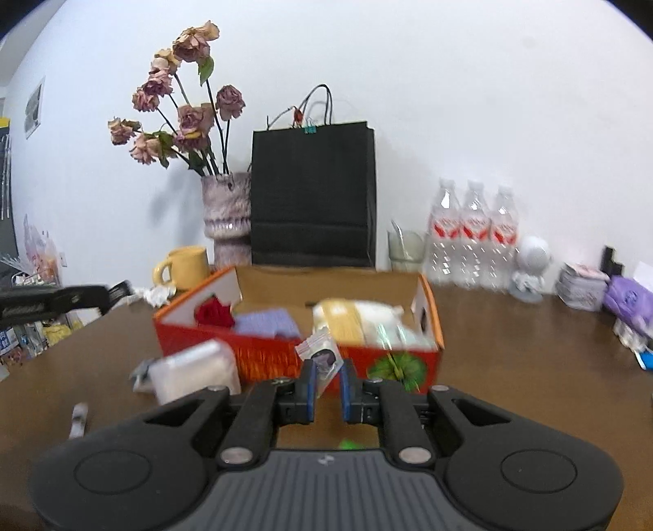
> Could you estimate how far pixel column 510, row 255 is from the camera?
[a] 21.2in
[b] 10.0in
[a]
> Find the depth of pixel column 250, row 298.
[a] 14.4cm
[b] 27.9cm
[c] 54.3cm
[c]
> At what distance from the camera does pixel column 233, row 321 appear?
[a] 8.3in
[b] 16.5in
[b]
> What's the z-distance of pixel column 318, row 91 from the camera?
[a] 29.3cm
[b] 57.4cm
[b]
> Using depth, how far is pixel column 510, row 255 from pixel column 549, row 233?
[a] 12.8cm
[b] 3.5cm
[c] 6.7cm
[a]
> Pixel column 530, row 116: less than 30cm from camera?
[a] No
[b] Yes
[a]
